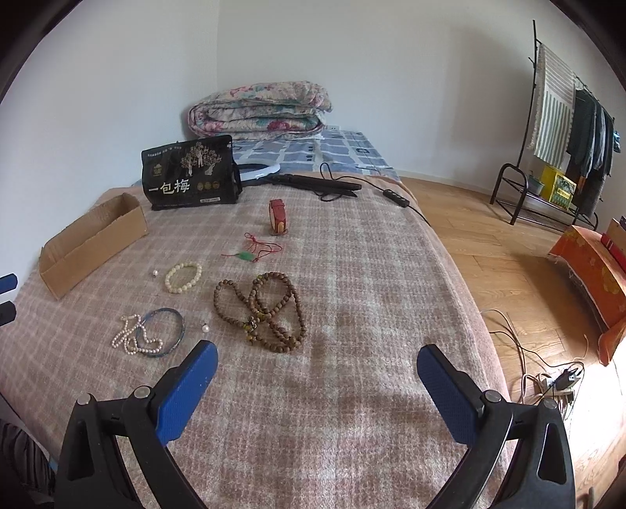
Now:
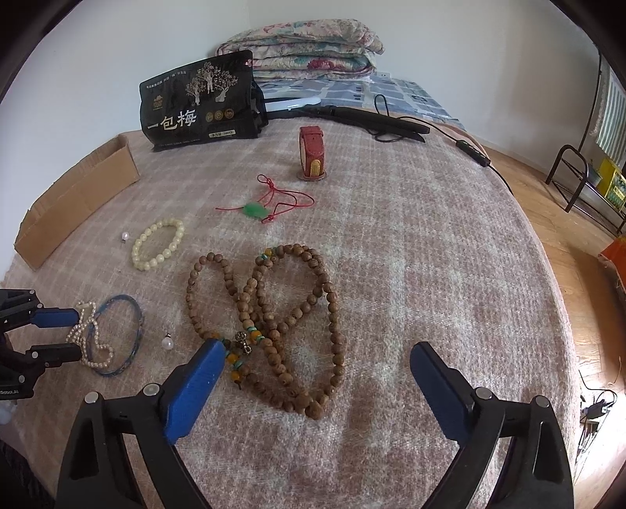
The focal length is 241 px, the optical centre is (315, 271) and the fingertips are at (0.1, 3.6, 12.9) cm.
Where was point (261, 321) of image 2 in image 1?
[260, 311]
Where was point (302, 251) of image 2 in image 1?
[278, 275]
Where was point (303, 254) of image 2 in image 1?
[279, 276]
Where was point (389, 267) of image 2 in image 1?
[327, 280]
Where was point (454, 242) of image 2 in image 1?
[368, 262]
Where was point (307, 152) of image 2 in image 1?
[275, 217]
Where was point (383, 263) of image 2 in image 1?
[323, 278]
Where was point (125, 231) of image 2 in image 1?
[153, 269]
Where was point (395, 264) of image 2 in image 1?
[330, 278]
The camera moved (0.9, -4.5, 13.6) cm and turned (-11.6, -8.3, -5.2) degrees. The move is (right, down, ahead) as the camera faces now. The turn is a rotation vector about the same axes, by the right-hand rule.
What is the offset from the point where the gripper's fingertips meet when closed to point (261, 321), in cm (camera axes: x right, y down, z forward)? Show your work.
Match in image 1: (260, 311)
Lens distortion: small
With the camera's turn undone = (260, 311) rotated by (11.6, 8.3, 5.2) degrees = (295, 258)
Disparity in y = 258 - 321 = -63 px
Pixels from centre = 258 - 271 = -13 px
Depth = (focal length * move down - pixels from centre * move ahead) / disparity = (241 * (-4.5) - (-13) * 13.6) / (-63) = (-1084.5 - (-176.8)) / (-63) = -907.7 / (-63) = 14.4 cm
Right of the camera = (x - centre x) * depth / focal length = (261 - 315) * 14.4 / 241 = -3.2 cm
Down from the camera = (y - centre y) * depth / focal length = (321 - 271) * 14.4 / 241 = 3.0 cm
Offset = (right, down, depth) - fingertips = (-3.2, 3.0, 14.4) - (0.1, 3.6, 12.9) = (-3.3, -0.6, 1.5) cm
If I closed now, would that point be between the fingertips? no
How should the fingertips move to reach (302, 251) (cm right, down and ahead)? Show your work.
Match in image 1: (278, 275)
Lens distortion: small
With the camera's turn undone = (278, 275) rotated by (11.6, 8.3, 5.2) degrees = (315, 224)
Disparity in y = 224 - 251 = -27 px
Pixels from centre = 224 - 271 = -47 px
Depth = (focal length * move down - pixels from centre * move ahead) / disparity = (241 * (-4.5) - (-47) * 13.6) / (-27) = (-1084.5 - (-639.2)) / (-27) = -445.3 / (-27) = 16.5 cm
Right of the camera = (x - centre x) * depth / focal length = (302 - 315) * 16.5 / 241 = -0.9 cm
Down from the camera = (y - centre y) * depth / focal length = (251 - 271) * 16.5 / 241 = -1.4 cm
Offset = (right, down, depth) - fingertips = (-0.9, -1.4, 16.5) - (0.1, 3.6, 12.9) = (-1.0, -5.0, 3.6) cm
If I closed now, would that point be between the fingertips? no
